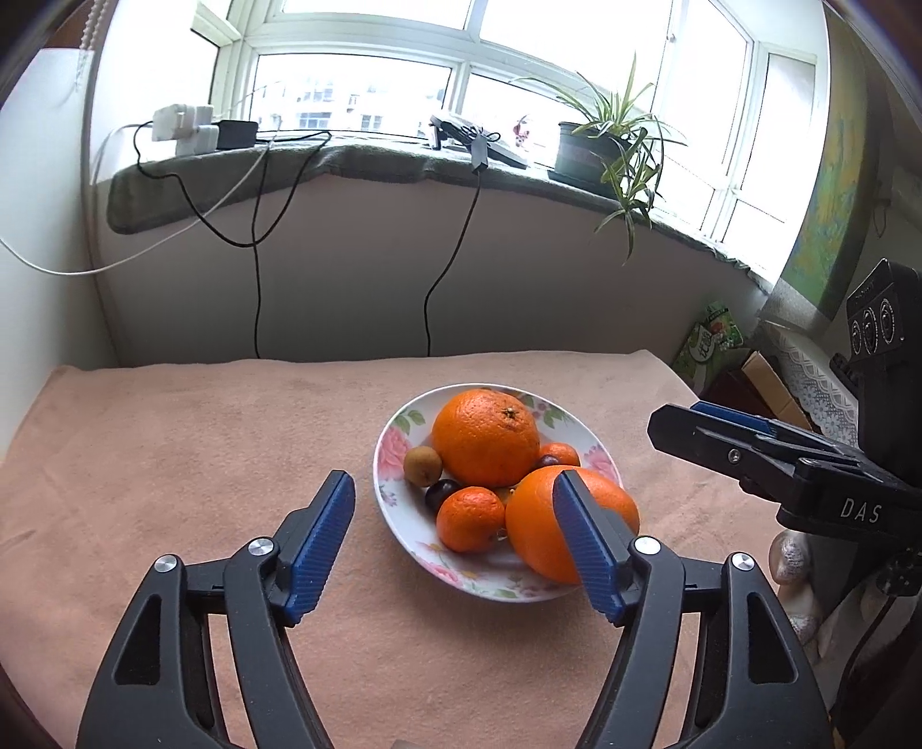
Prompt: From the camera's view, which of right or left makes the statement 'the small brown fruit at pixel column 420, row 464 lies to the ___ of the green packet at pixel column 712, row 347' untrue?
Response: Right.

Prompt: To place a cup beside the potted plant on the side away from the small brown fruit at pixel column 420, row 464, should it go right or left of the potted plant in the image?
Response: Right.

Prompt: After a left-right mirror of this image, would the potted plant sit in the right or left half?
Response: Left.

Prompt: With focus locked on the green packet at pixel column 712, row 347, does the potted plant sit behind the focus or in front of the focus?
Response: In front of the focus.

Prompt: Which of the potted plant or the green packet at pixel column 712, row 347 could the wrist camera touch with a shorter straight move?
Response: The potted plant.

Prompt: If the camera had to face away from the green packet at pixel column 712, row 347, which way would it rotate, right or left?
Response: Left.

